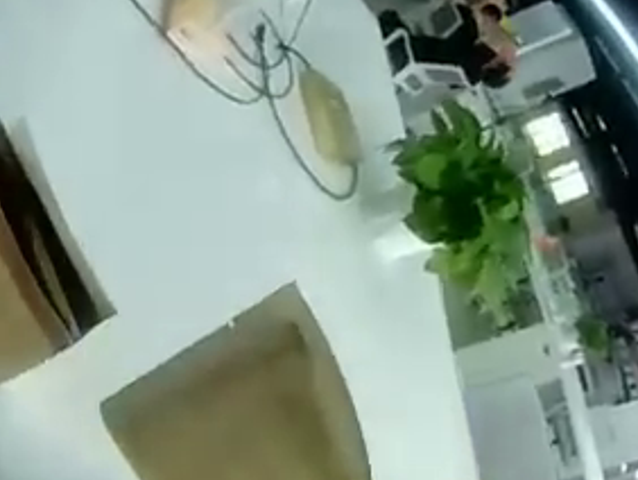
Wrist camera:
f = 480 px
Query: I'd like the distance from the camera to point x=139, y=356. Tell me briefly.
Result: Measured from the camera, point x=139, y=356 is 16 in away.
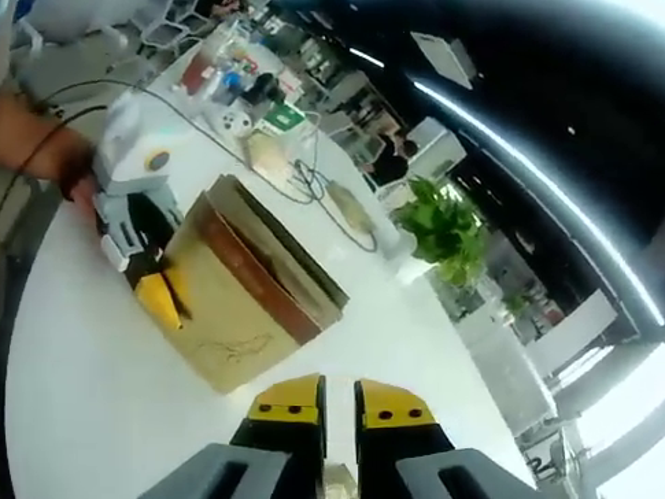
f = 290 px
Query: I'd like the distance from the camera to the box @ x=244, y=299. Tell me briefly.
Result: Measured from the camera, the box @ x=244, y=299 is 8 in away.
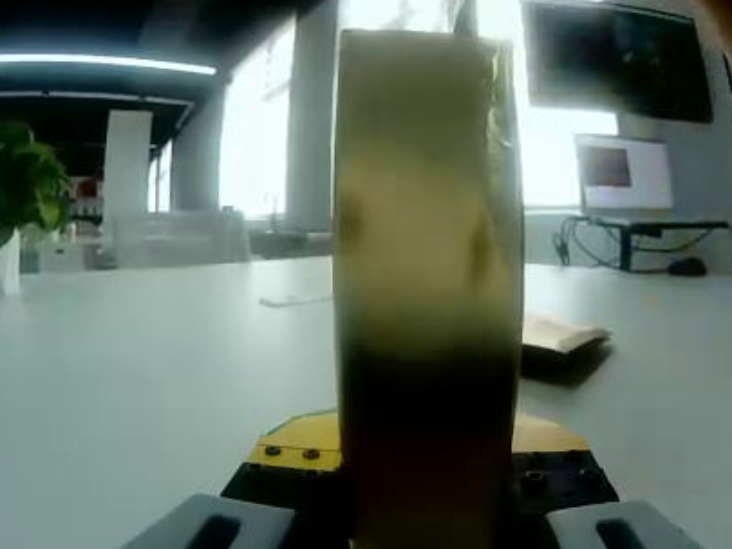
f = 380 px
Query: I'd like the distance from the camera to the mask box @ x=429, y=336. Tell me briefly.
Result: Measured from the camera, the mask box @ x=429, y=336 is 3 in away.
